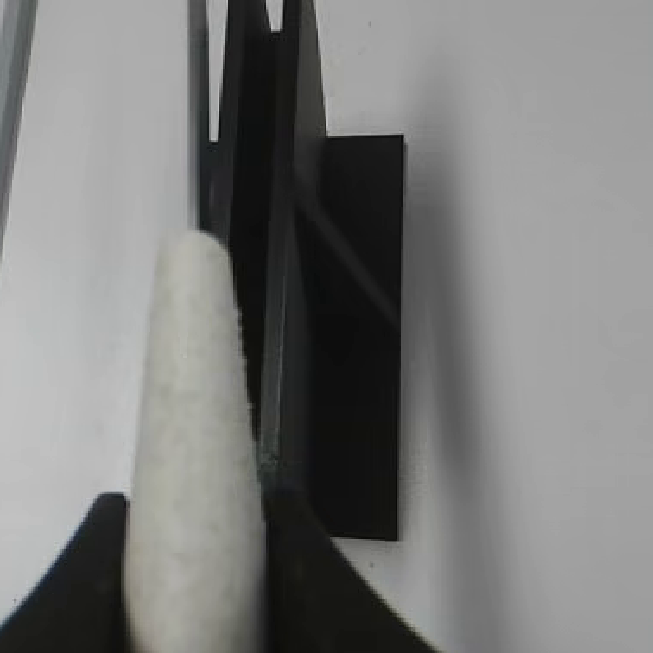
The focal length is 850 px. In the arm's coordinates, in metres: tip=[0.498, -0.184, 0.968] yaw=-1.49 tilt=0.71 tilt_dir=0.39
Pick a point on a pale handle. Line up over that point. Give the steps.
Pale handle: at (197, 501)
Spot straight below the gripper: (200, 560)
Offset right in the image ≈ 0.006 m
Offset up in the image ≈ 0.005 m
Image right, in the arm's axes = (cos(yaw), sin(yaw)) = (cos(-1.49), sin(-1.49)) = (0.081, -0.997)
Image up, in the arm's axes = (-sin(yaw), cos(yaw)) = (0.997, 0.081)
Move = offset right × image right + offset up × image up = 0.006 × (0.081, -0.997) + 0.005 × (0.997, 0.081) = (0.005, -0.006) m
Target = tip + move = (0.498, -0.184) + (0.005, -0.006) = (0.503, -0.190) m
Distance to move = √(0.005² + (-0.006)²) = 0.008 m
Lined up already (within 0.02 m)? 0.008 < 0.02, so yes
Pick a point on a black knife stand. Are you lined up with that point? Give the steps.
Black knife stand: at (299, 261)
Spot straight below the gripper: (200, 560)
Offset right in the image ≈ 0.006 m
Offset up in the image ≈ 0.080 m
Image right, in the arm's axes = (cos(yaw), sin(yaw)) = (cos(-1.49), sin(-1.49)) = (0.081, -0.997)
Image up, in the arm's axes = (-sin(yaw), cos(yaw)) = (0.997, 0.081)
Move = offset right × image right + offset up × image up = 0.006 × (0.081, -0.997) + 0.080 × (0.997, 0.081) = (0.080, 0.000) m
Target = tip + move = (0.498, -0.184) + (0.080, 0.000) = (0.578, -0.184) m
Distance to move = √(0.080² + 0.000²) = 0.080 m
Lined up (within 0.02 m)? 0.080 ≥ 0.02, so no
